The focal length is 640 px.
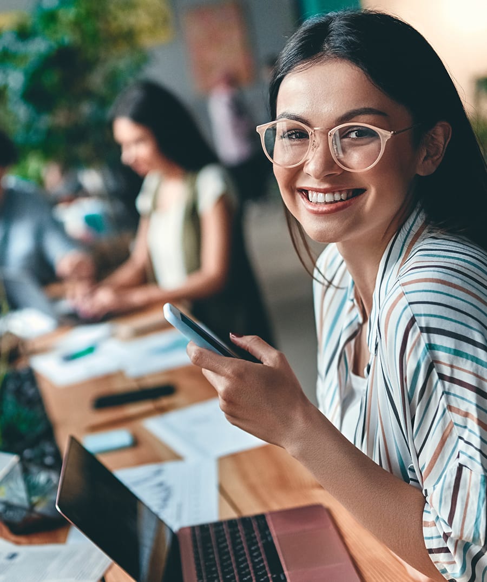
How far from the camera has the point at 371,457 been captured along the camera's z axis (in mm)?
947

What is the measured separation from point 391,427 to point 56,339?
178 cm

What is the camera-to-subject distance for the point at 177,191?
253cm

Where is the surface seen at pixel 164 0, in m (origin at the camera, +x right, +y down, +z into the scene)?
(-0.88, -3.25, 7.20)

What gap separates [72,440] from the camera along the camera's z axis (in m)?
1.03

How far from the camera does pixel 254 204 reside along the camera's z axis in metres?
7.77

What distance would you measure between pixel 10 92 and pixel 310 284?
2.60 meters

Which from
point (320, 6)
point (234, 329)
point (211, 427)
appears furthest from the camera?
point (320, 6)

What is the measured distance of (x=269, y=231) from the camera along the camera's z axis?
22.6ft

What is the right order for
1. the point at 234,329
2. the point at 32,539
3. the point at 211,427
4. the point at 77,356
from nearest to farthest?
the point at 32,539
the point at 211,427
the point at 77,356
the point at 234,329

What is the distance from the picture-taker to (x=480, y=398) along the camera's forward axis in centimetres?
72

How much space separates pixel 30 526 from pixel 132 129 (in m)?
1.59

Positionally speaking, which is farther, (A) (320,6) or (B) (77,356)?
(A) (320,6)

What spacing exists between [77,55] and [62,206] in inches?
52.5

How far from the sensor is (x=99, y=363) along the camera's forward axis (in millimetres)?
2064

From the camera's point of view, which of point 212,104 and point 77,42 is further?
point 212,104

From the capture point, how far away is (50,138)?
358 cm

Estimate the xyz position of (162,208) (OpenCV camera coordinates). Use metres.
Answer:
(-0.33, -0.34, 2.63)

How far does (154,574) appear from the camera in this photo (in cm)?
94

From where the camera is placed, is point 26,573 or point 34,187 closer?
point 26,573

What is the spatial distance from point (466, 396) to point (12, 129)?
134 inches

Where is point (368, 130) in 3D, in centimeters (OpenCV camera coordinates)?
(16, -21, 84)

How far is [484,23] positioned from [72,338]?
258 centimetres
